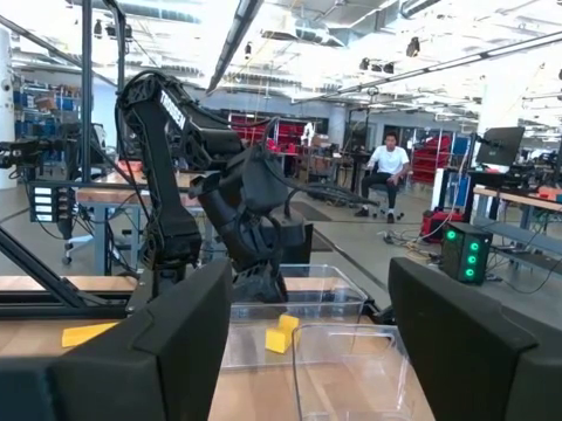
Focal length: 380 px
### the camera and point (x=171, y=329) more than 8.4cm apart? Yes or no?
No.

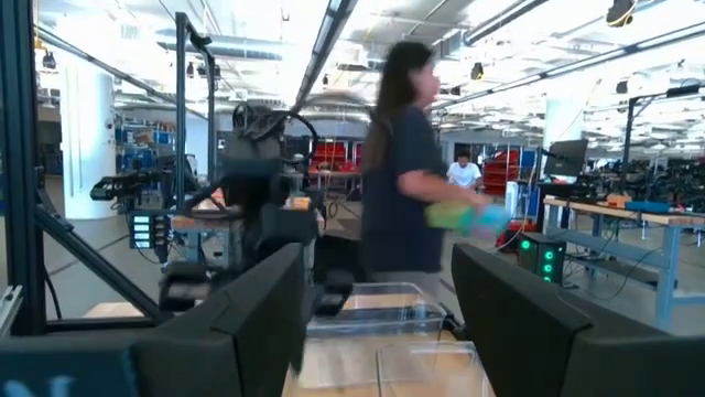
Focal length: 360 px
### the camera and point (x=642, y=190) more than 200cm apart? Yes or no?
Yes.

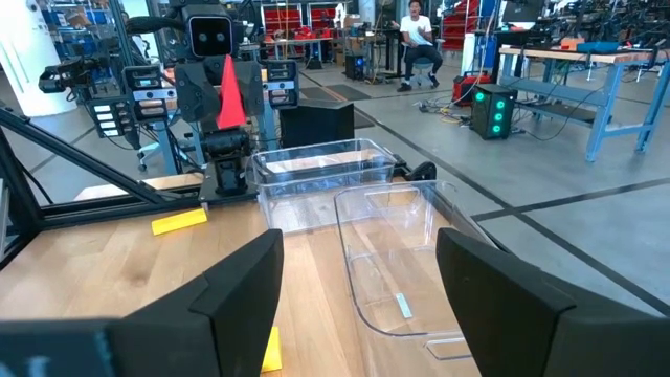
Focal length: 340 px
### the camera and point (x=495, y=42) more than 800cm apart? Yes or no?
No.

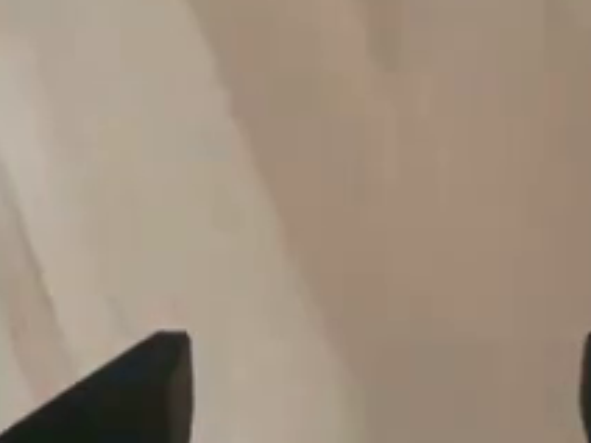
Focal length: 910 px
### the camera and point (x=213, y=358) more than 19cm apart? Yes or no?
Yes.

